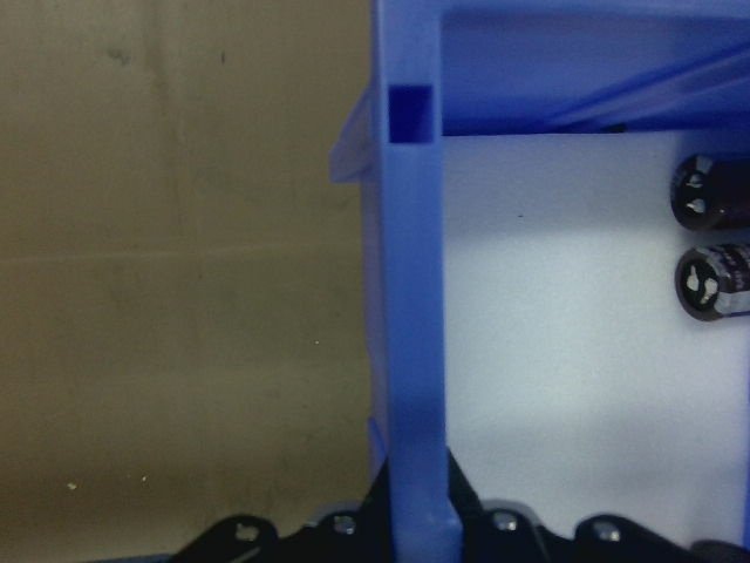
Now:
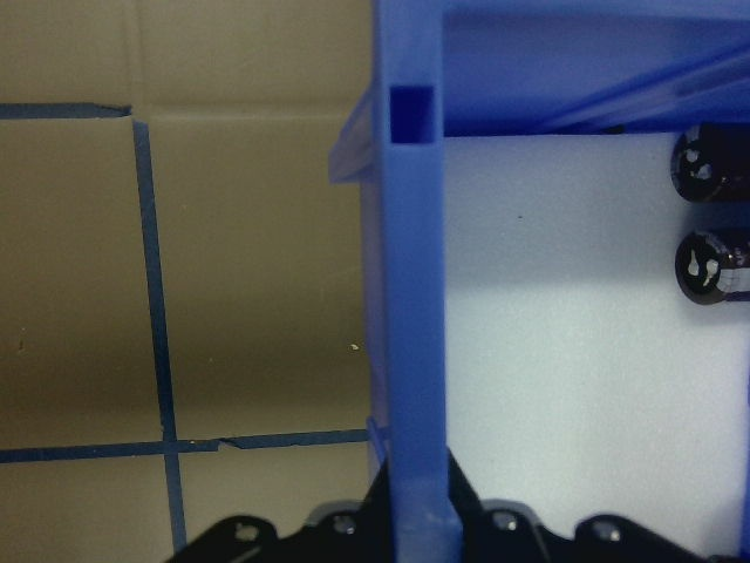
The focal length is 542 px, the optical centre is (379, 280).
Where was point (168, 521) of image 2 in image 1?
out of view
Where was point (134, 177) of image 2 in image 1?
out of view
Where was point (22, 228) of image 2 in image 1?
out of view
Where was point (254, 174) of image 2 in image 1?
out of view
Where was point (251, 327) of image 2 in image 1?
out of view
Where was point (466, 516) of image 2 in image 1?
on the gripper
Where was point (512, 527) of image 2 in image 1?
on the gripper
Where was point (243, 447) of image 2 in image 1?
out of view
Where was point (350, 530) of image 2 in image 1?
on the gripper
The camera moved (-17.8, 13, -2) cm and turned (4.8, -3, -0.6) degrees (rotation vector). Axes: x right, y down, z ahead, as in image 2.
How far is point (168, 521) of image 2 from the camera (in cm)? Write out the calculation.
In image 1: out of view, so can't triangulate
Depth ≈ 40.4 cm
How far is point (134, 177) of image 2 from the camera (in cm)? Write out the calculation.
In image 1: out of view, so can't triangulate
Depth ≈ 36.9 cm
